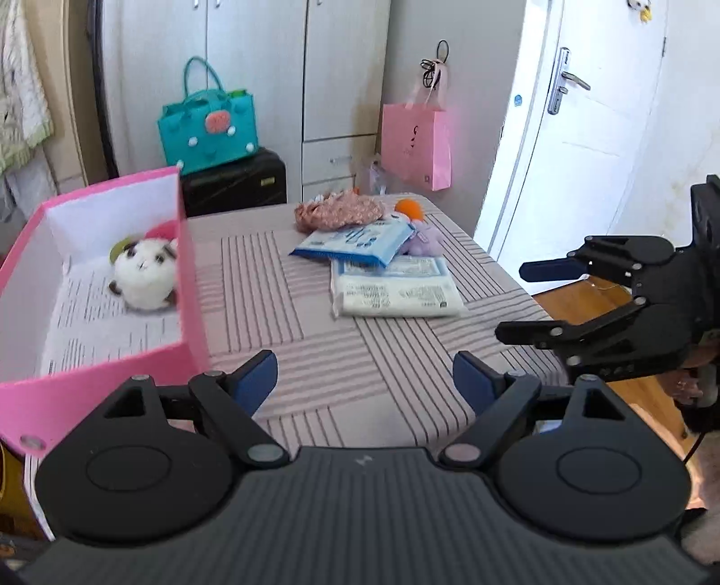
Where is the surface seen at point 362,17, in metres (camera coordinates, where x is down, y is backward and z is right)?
(-0.969, -0.976, -0.001)

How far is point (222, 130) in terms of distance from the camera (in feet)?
2.76

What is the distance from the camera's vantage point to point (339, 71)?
1084mm

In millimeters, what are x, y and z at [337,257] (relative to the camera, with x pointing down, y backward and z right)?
(-23, -374, -28)

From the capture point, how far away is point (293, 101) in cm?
108.0

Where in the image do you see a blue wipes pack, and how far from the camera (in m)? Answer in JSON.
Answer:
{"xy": [355, 242], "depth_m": 0.374}

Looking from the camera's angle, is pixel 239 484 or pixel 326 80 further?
pixel 326 80

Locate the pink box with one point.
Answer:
(191, 288)

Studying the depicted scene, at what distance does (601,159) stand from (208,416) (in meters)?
1.43

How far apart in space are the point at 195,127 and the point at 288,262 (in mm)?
692

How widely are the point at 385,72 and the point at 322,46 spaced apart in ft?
1.00

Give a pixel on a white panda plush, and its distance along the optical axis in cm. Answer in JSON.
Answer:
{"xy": [143, 274], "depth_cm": 26.1}

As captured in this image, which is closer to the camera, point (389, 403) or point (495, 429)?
point (495, 429)

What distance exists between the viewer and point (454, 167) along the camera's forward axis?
1.00 metres

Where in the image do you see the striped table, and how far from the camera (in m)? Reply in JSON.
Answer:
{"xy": [279, 310], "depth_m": 0.334}

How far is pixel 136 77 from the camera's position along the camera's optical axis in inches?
28.63

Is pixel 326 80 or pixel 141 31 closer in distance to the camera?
pixel 141 31

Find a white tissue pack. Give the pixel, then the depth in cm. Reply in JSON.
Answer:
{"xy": [396, 292], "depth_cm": 33.8}

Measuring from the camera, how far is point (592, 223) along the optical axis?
123.7 cm

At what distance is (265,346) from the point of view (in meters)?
0.30

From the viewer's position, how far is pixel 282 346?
30.0 centimetres

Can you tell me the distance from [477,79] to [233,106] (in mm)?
707
